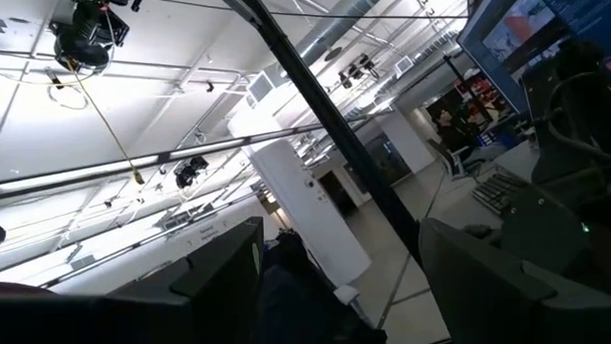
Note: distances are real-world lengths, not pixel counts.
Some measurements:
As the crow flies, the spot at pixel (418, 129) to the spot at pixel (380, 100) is 0.73m.
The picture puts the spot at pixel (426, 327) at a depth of 2.48m.
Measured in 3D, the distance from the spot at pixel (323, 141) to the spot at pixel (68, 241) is 3.97m.
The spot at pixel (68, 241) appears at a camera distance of 4.66m.
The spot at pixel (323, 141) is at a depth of 5.10m.
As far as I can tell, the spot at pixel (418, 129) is 4.88m from the camera.
